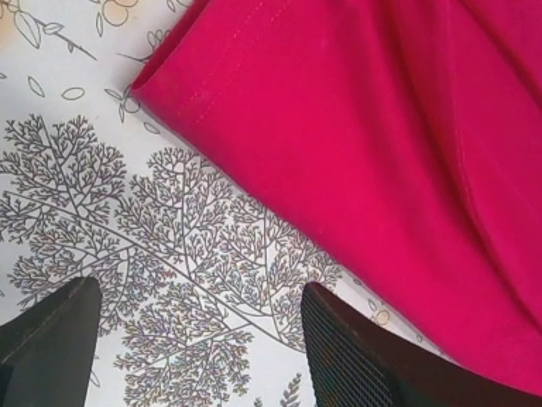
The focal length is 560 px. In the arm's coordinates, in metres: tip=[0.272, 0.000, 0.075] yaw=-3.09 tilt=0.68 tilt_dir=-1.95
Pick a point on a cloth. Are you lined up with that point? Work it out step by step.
Cloth: at (417, 64)
Where the gripper would land if it went straight down: (144, 231)
Offset right in the picture ≈ 0.102 m
Offset up in the picture ≈ 0.061 m
Picture right, in the arm's axes = (cos(yaw), sin(yaw)) = (cos(-3.09), sin(-3.09)) = (-0.999, -0.052)
Picture up, in the arm's axes = (-sin(yaw), cos(yaw)) = (0.052, -0.999)
Move = offset right * picture right + offset up * picture up = 0.102 * (-0.999, -0.052) + 0.061 * (0.052, -0.999) = (-0.099, -0.066) m
New position = tip + move = (0.272, 0.000) + (-0.099, -0.066) = (0.173, -0.066) m
Length of the move = sqrt((-0.099)^2 + (-0.066)^2) = 0.119 m
Lined up (within 0.02 m)? 0.119 >= 0.02, so no
